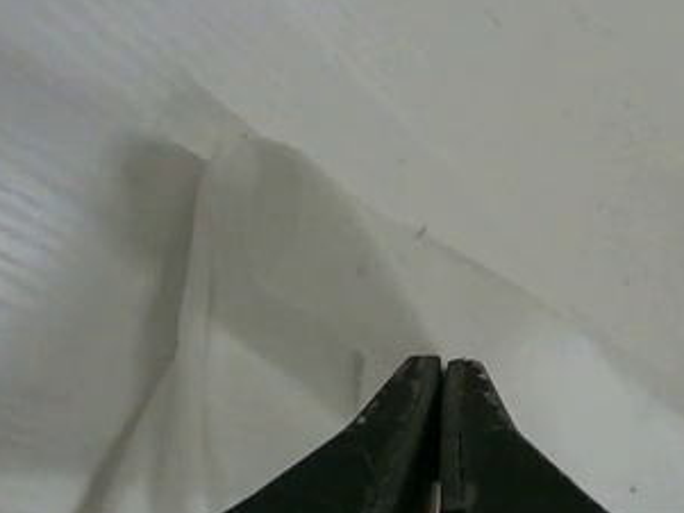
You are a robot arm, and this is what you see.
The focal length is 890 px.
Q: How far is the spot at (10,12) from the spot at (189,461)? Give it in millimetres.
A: 103 millimetres
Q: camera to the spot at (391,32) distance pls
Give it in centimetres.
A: 26.6 centimetres
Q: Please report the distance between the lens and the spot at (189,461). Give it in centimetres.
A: 21.1 centimetres
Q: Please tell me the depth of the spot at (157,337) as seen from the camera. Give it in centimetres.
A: 20.5 centimetres
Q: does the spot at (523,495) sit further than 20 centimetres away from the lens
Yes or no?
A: no
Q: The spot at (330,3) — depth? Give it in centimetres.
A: 24.7 centimetres
